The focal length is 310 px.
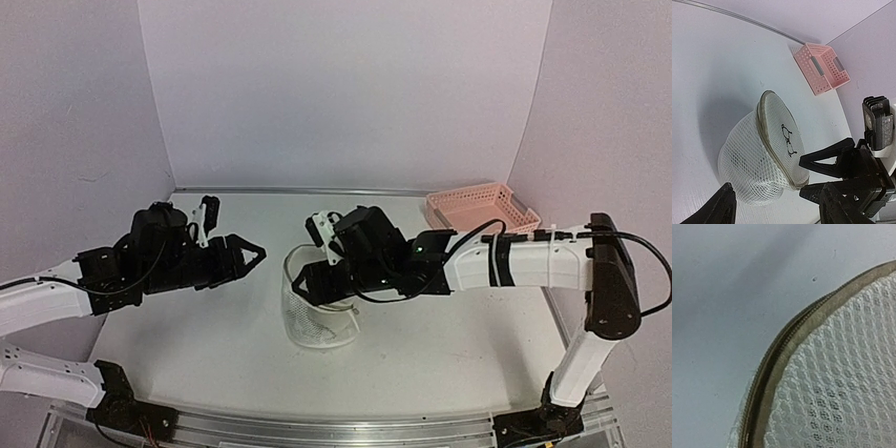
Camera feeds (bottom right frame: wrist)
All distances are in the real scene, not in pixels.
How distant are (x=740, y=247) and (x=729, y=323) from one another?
0.378 ft

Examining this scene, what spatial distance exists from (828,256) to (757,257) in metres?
0.09

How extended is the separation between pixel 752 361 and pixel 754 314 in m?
0.06

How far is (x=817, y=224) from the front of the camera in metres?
0.36

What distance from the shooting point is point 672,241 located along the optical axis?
0.48m

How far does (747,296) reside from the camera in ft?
1.18

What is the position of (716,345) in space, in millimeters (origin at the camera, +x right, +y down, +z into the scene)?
(-77, 10, 347)

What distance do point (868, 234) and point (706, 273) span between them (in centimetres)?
21.9

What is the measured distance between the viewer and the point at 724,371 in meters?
0.33

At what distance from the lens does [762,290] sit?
352 mm

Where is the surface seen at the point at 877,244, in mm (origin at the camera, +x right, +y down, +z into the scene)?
(101, -101, 316)

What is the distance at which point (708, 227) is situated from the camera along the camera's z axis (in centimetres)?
45.1

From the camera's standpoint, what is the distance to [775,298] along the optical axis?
34.0 cm

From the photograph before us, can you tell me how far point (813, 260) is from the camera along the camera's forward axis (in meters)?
0.34

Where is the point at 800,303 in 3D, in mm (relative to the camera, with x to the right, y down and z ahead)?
(17, -35, 324)

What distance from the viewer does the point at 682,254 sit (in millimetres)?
450
